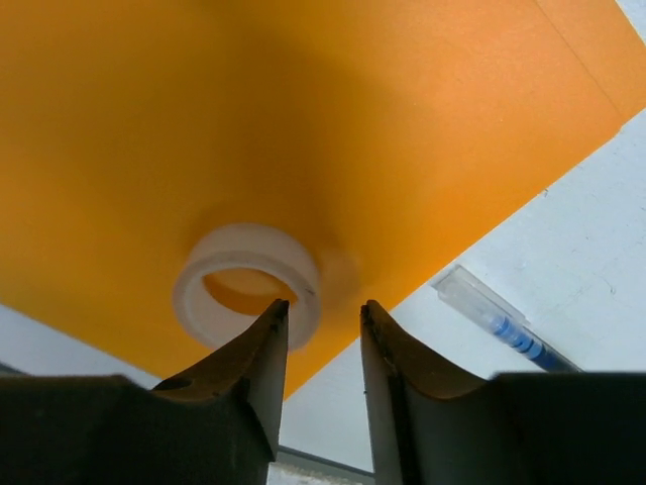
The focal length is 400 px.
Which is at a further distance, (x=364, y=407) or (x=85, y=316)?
(x=364, y=407)

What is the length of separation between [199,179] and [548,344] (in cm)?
16.5

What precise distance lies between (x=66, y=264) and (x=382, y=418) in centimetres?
13.7

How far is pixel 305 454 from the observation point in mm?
243

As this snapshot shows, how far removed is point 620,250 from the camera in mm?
149

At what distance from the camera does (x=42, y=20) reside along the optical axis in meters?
0.11

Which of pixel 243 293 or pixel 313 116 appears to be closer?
pixel 313 116

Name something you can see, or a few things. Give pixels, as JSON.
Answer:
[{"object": "white tape ring", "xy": [246, 278]}]

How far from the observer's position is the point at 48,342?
18.4cm

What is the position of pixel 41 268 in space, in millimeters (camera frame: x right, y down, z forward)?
(-114, 9, 157)

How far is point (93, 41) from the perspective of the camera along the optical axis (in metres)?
0.11

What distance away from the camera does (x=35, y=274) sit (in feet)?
0.52

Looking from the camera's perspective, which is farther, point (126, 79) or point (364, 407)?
point (364, 407)

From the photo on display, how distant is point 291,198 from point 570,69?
0.09 m

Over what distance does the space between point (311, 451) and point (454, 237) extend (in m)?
0.17

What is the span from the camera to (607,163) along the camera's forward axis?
130 millimetres

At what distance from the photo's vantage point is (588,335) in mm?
176

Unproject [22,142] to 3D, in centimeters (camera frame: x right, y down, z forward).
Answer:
(-10.1, -3.4, 12.9)
